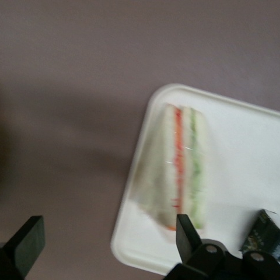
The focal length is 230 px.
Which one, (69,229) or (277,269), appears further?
(69,229)

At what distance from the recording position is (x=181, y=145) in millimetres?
264

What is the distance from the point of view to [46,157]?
0.32 m

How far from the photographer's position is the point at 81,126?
30.7cm

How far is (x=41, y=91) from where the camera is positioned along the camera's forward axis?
0.30m

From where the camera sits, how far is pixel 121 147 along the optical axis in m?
0.31

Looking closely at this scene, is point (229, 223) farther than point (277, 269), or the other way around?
point (229, 223)

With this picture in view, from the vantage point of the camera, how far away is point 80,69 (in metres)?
0.29

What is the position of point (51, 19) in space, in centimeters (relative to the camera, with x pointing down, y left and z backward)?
(-15.0, 11.1, -28.3)

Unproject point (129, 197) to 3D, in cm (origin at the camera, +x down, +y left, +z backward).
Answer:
(8.2, 1.5, -31.9)

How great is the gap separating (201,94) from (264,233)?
0.631 feet

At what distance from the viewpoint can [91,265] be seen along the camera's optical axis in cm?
35.1

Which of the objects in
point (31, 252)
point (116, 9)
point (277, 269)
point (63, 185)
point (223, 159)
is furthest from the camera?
point (63, 185)

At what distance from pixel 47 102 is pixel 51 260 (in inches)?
9.77

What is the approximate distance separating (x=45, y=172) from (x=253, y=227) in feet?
0.99

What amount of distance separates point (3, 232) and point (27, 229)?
28.7 cm

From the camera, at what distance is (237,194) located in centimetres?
30.7
